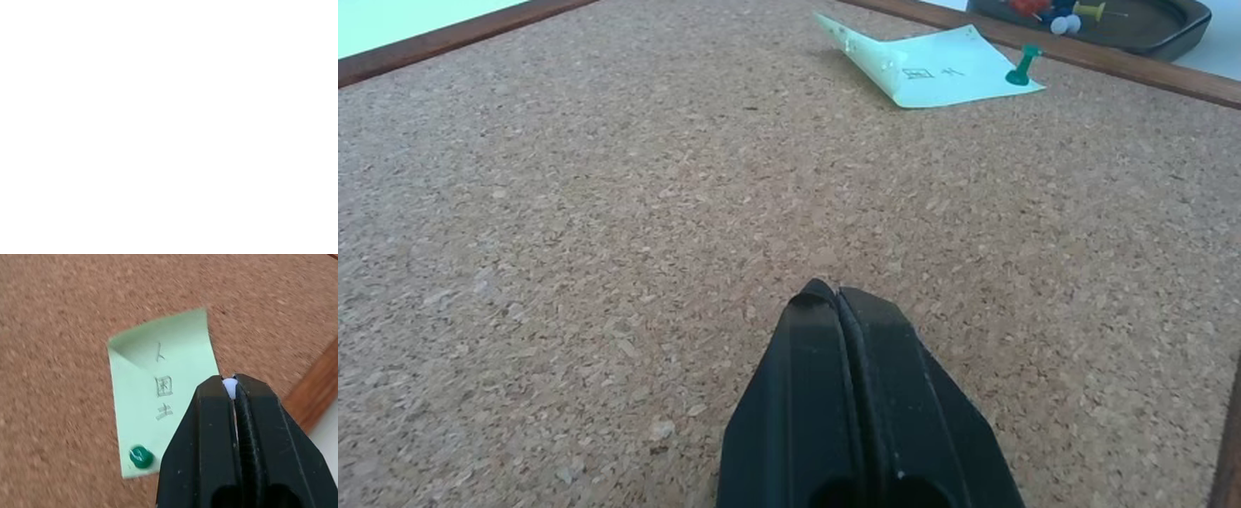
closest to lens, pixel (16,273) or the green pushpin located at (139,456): green pushpin located at (139,456)
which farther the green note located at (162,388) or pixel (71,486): green note located at (162,388)
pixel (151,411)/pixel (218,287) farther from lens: pixel (218,287)
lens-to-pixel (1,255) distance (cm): 20.0
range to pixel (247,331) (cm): 17.2
